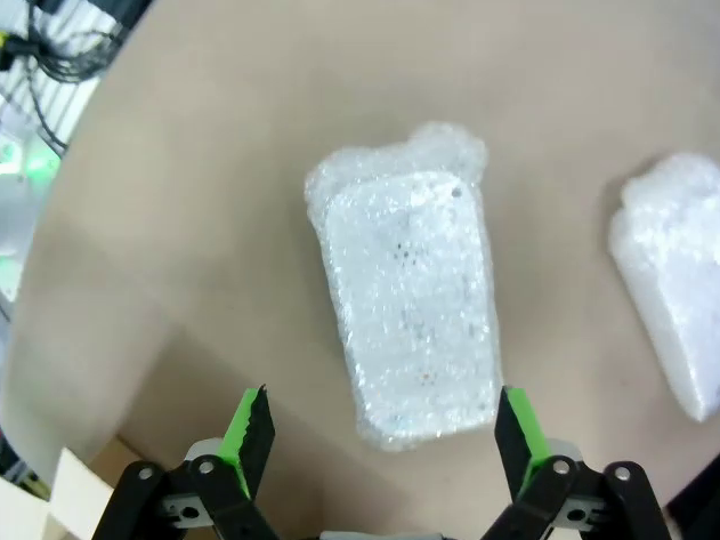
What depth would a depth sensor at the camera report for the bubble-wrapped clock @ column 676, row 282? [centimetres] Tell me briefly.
Roughly 17.7 cm from the viewpoint.

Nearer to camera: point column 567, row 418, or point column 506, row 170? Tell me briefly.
point column 506, row 170

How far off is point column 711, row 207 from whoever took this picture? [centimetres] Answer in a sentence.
The depth is 16.5 cm.

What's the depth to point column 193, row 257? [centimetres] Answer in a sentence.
That's 25.3 cm.

